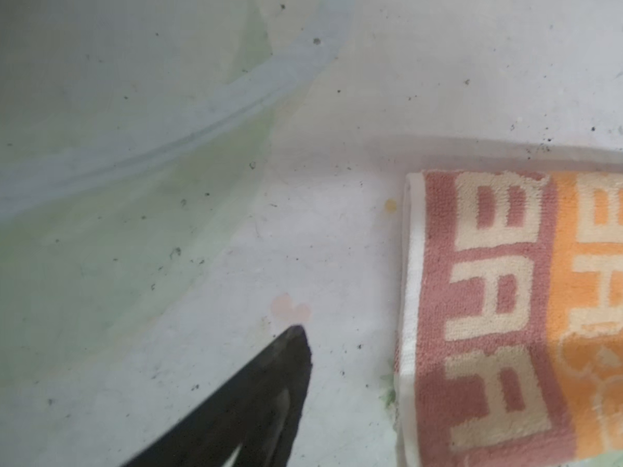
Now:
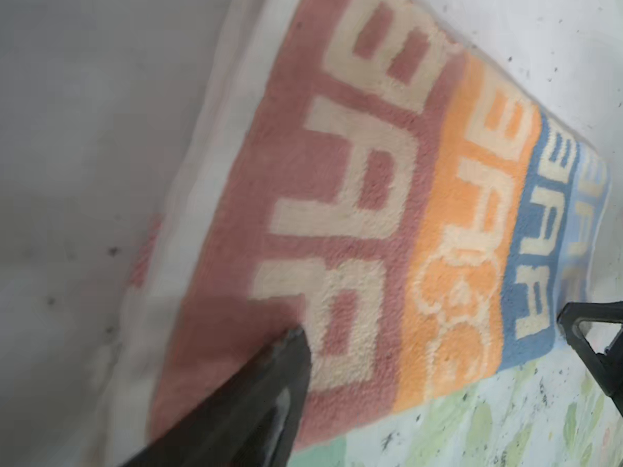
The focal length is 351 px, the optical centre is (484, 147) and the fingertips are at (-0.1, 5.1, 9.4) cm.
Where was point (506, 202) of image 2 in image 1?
out of view
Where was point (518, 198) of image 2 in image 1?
out of view
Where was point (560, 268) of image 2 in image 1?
out of view
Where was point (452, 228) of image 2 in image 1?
[578, 310]
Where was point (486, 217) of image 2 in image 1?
[612, 293]
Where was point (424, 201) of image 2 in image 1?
[546, 297]
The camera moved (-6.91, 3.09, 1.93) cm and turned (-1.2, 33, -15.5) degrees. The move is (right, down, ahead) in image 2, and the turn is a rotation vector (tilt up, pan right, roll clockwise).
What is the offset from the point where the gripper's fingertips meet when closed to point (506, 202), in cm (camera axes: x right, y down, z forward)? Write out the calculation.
In image 1: out of view, so can't triangulate
Depth ≈ 17.0 cm
Right of the camera ≈ 1.1 cm
Down from the camera ≈ 2.5 cm
From the fingertips = (right, down, depth) - fingertips = (1.1, 2.5, 17.0) - (-0.1, 5.1, 9.4) = (1.2, -2.6, 7.6) cm
Would the fingertips close on that exact spot? no
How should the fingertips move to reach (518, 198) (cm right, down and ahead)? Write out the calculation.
In image 1: out of view, so can't triangulate
Depth ≈ 17.6 cm
Right of the camera ≈ 1.7 cm
Down from the camera ≈ 2.4 cm
From the fingertips = (right, down, depth) - fingertips = (1.7, 2.4, 17.6) - (-0.1, 5.1, 9.4) = (1.8, -2.7, 8.2) cm
Would the fingertips close on that exact spot? no
